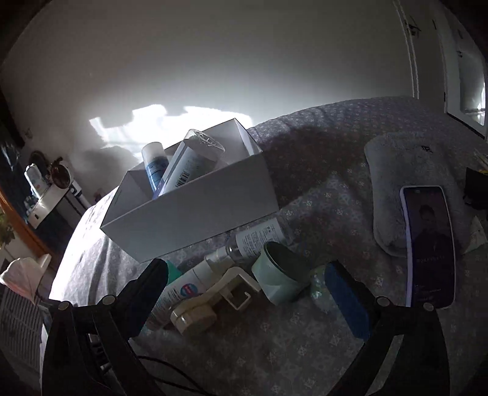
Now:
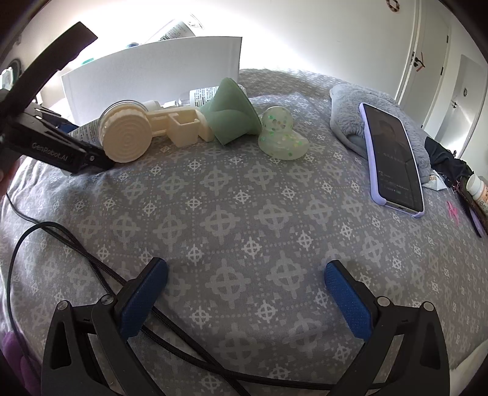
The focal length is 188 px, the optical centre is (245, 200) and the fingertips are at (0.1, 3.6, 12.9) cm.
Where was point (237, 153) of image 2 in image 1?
[296, 308]
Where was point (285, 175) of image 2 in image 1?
[332, 324]
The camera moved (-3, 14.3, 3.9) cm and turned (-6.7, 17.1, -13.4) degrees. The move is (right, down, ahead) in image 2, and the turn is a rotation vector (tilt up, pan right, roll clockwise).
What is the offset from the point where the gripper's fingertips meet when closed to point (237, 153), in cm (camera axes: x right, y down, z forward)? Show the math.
Match in image 1: (296, 308)
Lens distortion: too large to triangulate
Estimated depth ~ 16.5 cm
Right of the camera = (x - centre x) * depth / focal length = (237 - 245) * 16.5 / 188 = -0.7 cm
Down from the camera = (y - centre y) * depth / focal length = (153 - 200) * 16.5 / 188 = -4.1 cm
Offset = (right, down, depth) - fingertips = (-0.7, -4.1, 16.5) - (0.1, 3.6, 12.9) = (-0.8, -7.7, 3.6) cm
Between the fingers? no
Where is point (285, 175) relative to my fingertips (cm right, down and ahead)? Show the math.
Match in image 1: (332, 324)
Lens distortion: too large to triangulate
Estimated depth ~ 15.2 cm
Right of the camera = (x - centre x) * depth / focal length = (285 - 245) * 15.2 / 188 = 3.2 cm
Down from the camera = (y - centre y) * depth / focal length = (175 - 200) * 15.2 / 188 = -2.0 cm
Offset = (right, down, depth) - fingertips = (3.2, -2.0, 15.2) - (0.1, 3.6, 12.9) = (3.1, -5.6, 2.3) cm
Between the fingers? no
